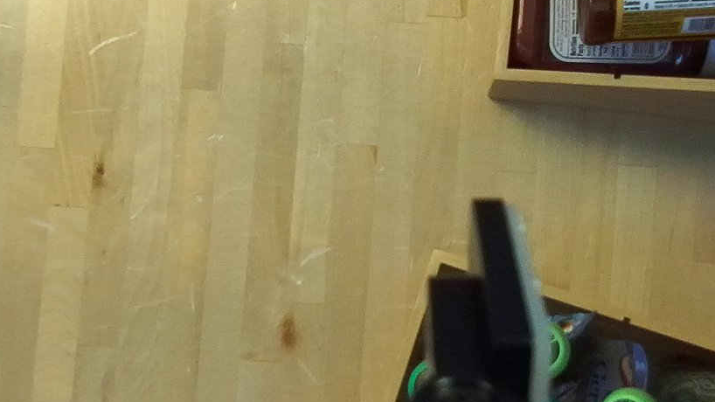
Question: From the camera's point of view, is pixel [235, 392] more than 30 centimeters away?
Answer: Yep.

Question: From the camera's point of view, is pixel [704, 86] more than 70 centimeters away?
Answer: Nope.

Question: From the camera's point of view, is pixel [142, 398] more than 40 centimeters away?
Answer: Yep.

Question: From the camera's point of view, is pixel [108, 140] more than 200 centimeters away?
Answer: Nope.

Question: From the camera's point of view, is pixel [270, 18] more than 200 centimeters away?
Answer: Nope.

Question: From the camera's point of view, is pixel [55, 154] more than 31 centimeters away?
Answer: Yep.

